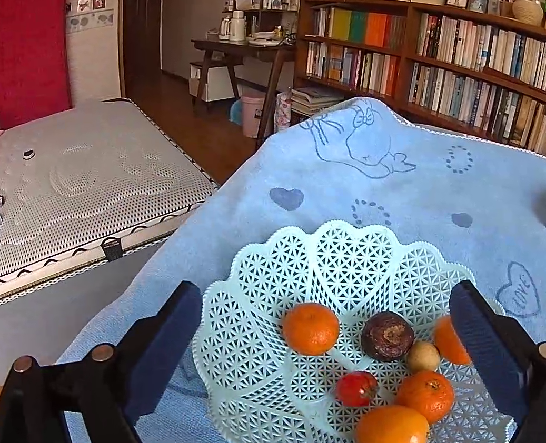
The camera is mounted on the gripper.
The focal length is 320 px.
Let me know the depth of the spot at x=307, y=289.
I'd say 25.5cm.
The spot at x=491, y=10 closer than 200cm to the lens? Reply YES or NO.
YES.
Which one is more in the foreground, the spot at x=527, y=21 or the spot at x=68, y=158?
Going with the spot at x=527, y=21.
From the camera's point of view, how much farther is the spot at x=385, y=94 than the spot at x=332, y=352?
It's 131.3cm deeper.
